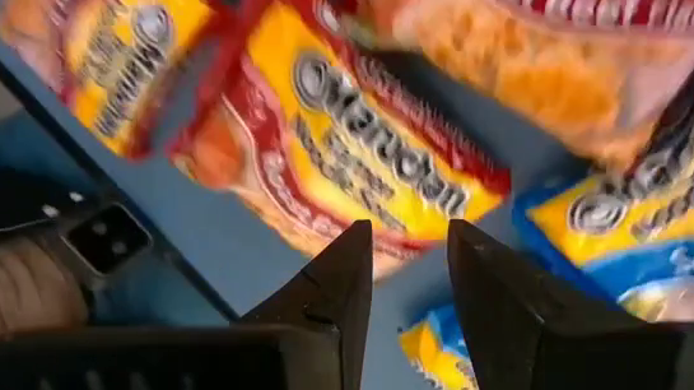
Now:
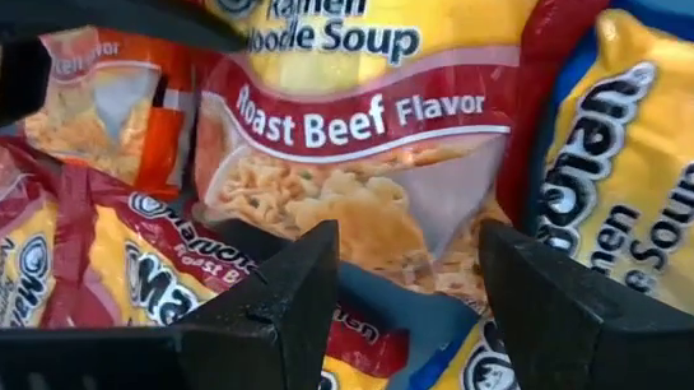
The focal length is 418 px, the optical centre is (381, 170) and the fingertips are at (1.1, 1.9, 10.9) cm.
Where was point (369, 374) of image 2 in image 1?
[490, 192]
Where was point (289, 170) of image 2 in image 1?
[514, 25]
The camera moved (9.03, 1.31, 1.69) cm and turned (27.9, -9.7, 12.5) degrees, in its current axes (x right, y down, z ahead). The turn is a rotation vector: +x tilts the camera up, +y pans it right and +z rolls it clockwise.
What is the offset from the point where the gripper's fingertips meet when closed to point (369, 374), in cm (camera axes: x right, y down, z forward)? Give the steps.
Match in image 1: (490, 192)
Lens distortion: small
Corrected for the turn = (490, 192) rotated by (-27.9, 9.7, -12.5) degrees = (623, 387)
Shift in x = 623 - 369 = 254 px
Pixels from centre = 623 - 381 = 242 px
Depth = (focal length * move right - pixels from centre * move ahead) / shift = (418 * 9.03 - 242 * 1.69) / 254 = (3774.54 - 408.98) / 254 = 3365.56 / 254 = 13.3 cm
Right of the camera = (x - centre x) * depth / focal length = (369 - 381) * 13.3 / 418 = -0.4 cm
Down from the camera = (y - centre y) * depth / focal length = (374 - 170) * 13.3 / 418 = 6.5 cm
Offset = (right, down, depth) - fingertips = (-0.4, 6.5, 13.3) - (1.1, 1.9, 10.9) = (-1.5, 4.6, 2.4) cm
Would the fingertips close on that exact spot? no
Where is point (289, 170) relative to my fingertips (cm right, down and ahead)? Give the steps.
Match in image 1: (514, 25)
Lens distortion: small
Corrected for the turn = (514, 25) rotated by (-27.9, 9.7, -12.5) degrees = (573, 198)
Shift in x = 573 - 289 = 284 px
Pixels from centre = 573 - 381 = 192 px
Depth = (focal length * move right - pixels from centre * move ahead) / shift = (418 * 9.03 - 192 * 1.69) / 284 = (3774.54 - 324.48) / 284 = 3450.06 / 284 = 12.1 cm
Right of the camera = (x - centre x) * depth / focal length = (289 - 381) * 12.1 / 418 = -2.7 cm
Down from the camera = (y - centre y) * depth / focal length = (170 - 170) * 12.1 / 418 = 0.0 cm
Offset = (right, down, depth) - fingertips = (-2.7, 0.0, 12.1) - (1.1, 1.9, 10.9) = (-3.8, -1.9, 1.2) cm
Would the fingertips close on that exact spot? no
